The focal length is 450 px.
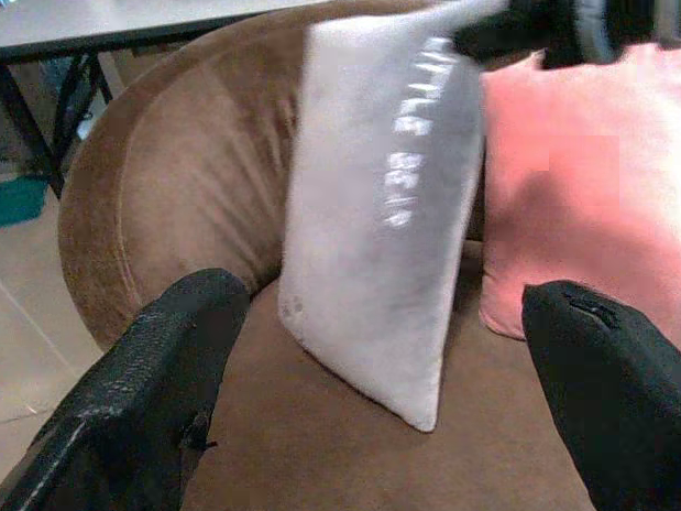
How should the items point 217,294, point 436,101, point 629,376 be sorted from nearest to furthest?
point 629,376 → point 217,294 → point 436,101

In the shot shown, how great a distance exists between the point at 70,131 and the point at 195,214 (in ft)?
1.952

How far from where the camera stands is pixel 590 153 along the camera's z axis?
50.3 cm

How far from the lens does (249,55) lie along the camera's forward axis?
0.657 meters

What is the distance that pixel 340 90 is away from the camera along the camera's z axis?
1.412 ft

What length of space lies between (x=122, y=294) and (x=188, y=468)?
1.617 ft

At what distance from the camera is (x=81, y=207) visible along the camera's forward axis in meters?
0.517

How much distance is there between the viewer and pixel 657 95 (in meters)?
0.475

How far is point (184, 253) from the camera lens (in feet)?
1.870

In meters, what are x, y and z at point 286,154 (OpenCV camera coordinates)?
(-0.081, -0.152, 0.682)

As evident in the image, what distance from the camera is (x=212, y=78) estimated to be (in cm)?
63.7

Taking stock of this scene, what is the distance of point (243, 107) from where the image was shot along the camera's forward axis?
0.648m

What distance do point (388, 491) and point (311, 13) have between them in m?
0.670

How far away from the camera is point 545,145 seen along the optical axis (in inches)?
20.89

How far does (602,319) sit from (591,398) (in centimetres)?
1.4

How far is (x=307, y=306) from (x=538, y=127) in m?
0.353

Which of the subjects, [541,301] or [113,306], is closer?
[541,301]

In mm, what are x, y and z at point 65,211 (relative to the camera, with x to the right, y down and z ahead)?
(-323, -51, 524)

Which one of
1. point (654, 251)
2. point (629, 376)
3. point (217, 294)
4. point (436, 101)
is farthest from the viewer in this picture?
point (654, 251)

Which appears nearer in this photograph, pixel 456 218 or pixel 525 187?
pixel 456 218

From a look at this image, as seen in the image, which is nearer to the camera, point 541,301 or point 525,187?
point 541,301

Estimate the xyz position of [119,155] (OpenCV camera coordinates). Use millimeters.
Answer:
(-270, -122, 546)

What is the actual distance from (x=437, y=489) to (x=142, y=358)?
0.483m
